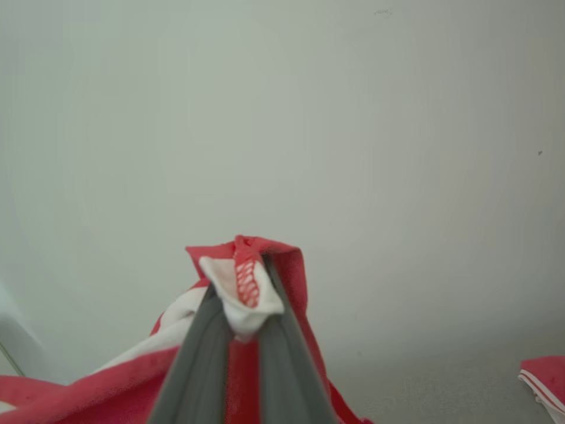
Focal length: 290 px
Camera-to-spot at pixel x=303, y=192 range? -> 56.1 cm.
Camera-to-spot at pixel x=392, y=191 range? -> 54.7 cm.
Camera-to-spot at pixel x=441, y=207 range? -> 53.1 cm.
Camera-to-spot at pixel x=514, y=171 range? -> 48.9 cm.
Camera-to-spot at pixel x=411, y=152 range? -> 52.6 cm.
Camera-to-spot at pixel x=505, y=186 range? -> 49.7 cm.
